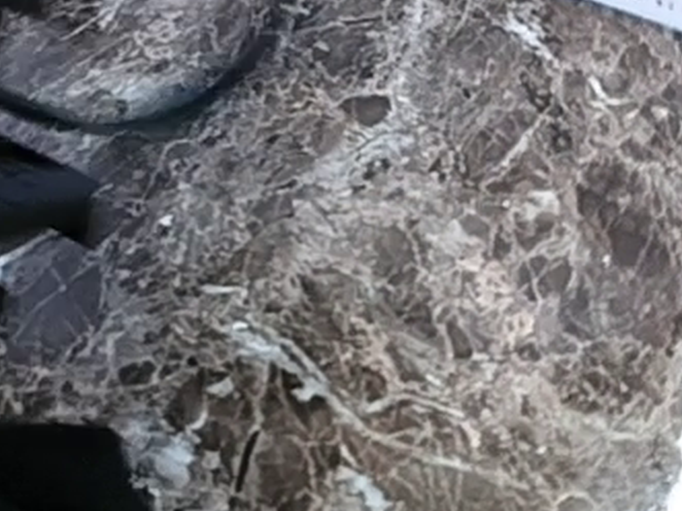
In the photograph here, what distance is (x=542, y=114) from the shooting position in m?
0.240

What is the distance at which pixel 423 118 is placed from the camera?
0.239 meters

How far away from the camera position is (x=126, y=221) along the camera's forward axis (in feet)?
0.709

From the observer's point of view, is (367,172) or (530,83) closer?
(367,172)

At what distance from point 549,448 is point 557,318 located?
1.54 inches

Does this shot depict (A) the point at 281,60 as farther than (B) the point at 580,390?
Yes

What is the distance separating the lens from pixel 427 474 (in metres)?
0.173

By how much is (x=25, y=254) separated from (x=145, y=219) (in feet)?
0.133

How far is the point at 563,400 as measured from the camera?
18.3 centimetres

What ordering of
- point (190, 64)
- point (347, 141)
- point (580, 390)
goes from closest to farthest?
point (580, 390) → point (347, 141) → point (190, 64)

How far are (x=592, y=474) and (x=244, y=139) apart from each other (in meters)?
0.151

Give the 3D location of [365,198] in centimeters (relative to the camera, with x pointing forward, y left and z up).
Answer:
(22.0, -0.8, 1.8)

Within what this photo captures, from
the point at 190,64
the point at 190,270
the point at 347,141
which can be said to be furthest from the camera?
the point at 190,64

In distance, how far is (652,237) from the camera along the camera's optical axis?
21.2 centimetres

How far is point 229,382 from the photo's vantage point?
0.613ft

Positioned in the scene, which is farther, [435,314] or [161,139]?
[161,139]

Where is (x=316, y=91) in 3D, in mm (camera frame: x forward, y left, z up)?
(246, 8, 58)

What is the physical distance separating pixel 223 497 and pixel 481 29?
0.197 metres

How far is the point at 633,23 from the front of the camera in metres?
0.270

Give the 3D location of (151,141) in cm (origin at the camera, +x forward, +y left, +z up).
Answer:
(23.4, 6.5, 4.0)

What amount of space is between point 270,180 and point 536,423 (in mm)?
110

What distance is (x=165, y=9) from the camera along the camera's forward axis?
276mm
